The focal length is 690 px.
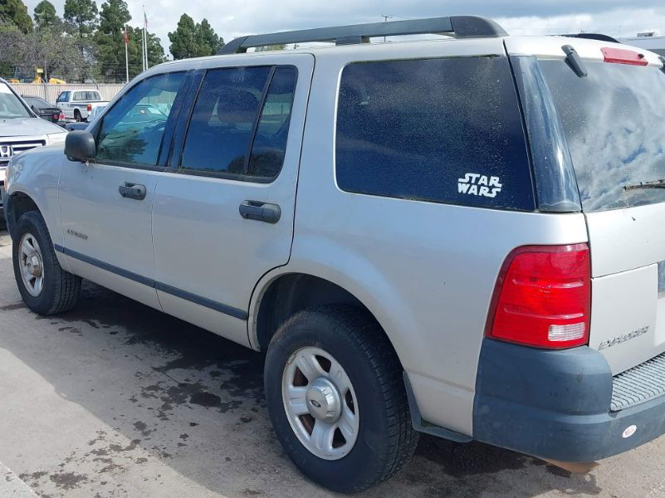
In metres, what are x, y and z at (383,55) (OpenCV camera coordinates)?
(0.22, -0.84, 2.99)

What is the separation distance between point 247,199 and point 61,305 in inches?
106

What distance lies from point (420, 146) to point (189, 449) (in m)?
1.95

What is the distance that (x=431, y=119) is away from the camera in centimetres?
273

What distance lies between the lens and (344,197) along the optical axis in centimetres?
297

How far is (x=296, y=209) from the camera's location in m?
3.15

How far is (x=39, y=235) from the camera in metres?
5.24

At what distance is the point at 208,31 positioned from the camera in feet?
245

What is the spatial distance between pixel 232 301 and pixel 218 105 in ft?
3.53

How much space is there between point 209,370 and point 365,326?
1911 mm

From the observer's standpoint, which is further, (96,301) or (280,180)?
(96,301)

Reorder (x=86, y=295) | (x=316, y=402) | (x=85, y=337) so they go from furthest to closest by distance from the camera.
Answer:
(x=86, y=295) > (x=85, y=337) > (x=316, y=402)

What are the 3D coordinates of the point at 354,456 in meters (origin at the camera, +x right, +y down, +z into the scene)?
(0.10, 0.88, 2.98)

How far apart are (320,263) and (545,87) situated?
3.79 feet

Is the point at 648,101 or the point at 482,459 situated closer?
the point at 648,101

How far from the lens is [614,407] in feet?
8.09

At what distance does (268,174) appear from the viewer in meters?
3.36

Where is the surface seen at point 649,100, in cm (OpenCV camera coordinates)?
(135, -63, 296)

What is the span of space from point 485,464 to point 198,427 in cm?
151

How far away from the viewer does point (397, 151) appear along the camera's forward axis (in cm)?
282

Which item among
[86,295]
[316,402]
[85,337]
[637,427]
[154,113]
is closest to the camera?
[637,427]

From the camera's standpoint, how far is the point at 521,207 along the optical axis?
242 centimetres

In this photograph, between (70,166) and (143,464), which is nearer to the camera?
(143,464)
